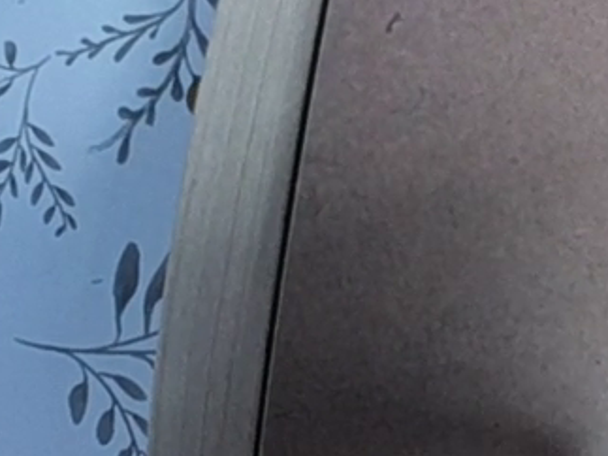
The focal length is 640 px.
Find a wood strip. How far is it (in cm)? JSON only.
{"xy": [224, 266], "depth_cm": 9.9}
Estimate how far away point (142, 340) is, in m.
0.121
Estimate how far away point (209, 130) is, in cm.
10.0
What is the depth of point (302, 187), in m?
0.103
